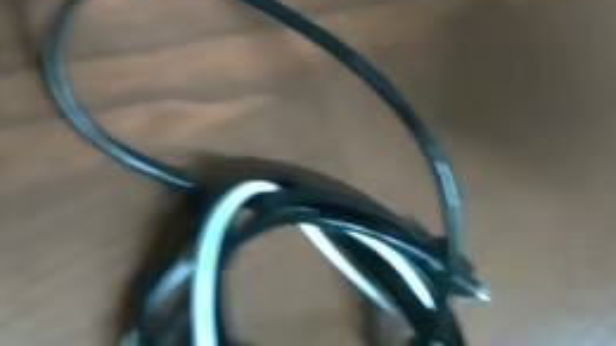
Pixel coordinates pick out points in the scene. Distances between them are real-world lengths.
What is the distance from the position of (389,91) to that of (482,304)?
9.2 cm

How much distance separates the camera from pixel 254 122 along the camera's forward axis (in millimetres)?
253

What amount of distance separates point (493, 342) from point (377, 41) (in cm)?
12.7

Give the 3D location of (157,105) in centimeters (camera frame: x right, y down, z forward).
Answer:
(-4.5, -2.0, 23.2)

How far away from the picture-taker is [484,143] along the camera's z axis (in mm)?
321

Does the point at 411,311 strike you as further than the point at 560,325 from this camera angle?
No

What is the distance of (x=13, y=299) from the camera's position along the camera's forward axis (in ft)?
0.647

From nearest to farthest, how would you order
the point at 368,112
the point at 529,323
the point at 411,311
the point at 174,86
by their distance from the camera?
the point at 174,86, the point at 411,311, the point at 368,112, the point at 529,323

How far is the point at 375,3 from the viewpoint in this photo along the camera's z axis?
0.966 feet

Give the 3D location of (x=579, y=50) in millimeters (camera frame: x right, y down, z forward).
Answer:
(131, -59, 375)

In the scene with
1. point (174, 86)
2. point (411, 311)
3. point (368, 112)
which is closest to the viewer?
point (174, 86)

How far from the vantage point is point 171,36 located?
239 mm

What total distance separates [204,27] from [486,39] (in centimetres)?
13.9

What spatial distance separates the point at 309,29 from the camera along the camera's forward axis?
0.268m

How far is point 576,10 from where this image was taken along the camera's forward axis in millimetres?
378

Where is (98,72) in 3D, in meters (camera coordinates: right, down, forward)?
(-0.060, -0.029, 0.222)

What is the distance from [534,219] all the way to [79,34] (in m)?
0.206

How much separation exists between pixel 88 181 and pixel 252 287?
2.42 inches

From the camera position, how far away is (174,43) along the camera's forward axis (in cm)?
23.9

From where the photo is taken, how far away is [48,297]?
0.203m

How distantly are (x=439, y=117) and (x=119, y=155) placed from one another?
13.8 cm

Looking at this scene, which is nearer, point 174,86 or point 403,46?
point 174,86
